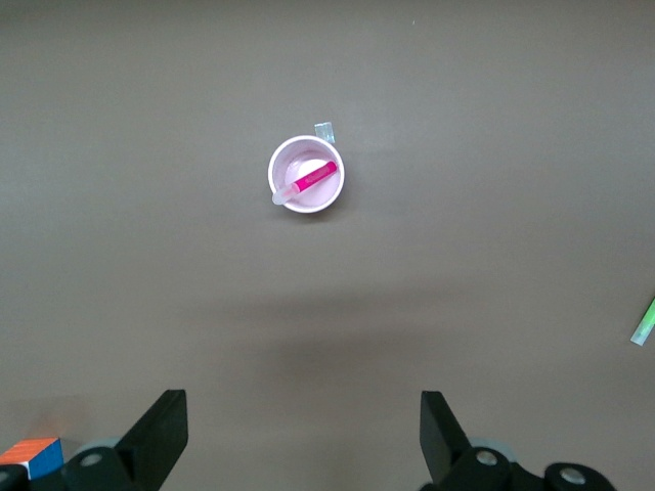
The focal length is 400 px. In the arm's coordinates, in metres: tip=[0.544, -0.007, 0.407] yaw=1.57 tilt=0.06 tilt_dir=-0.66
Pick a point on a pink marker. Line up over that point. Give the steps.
Pink marker: pixel (290, 191)
Going straight down, the gripper lands at: (334, 254)
Gap right in the picture ≈ -0.048 m
Gap up in the picture ≈ 0.090 m
Picture right, in the arm's axes = (cos(yaw), sin(yaw)) = (cos(1.57), sin(1.57)) = (0.001, 1.000)
Picture up, in the arm's axes = (-sin(yaw), cos(yaw)) = (-1.000, 0.001)
Move = gap right · picture right + gap up · picture up = -0.048 · (0.001, 1.000) + 0.090 · (-1.000, 0.001) = (-0.090, -0.048) m
Target = tip + move = (0.544, -0.007) + (-0.090, -0.048) = (0.454, -0.055) m
Length of the move = √((-0.090)² + (-0.048)²) = 0.102 m
Lined up to begin with (within 0.02 m)? 0.102 ≥ 0.02, so no
